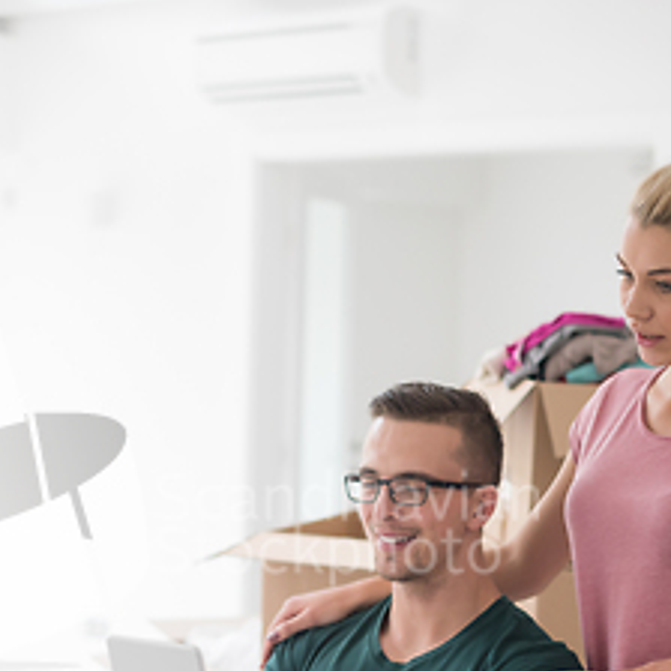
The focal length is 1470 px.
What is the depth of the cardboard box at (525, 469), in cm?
248.0
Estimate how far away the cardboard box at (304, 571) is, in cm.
256.2
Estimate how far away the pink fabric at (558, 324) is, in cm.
259.0
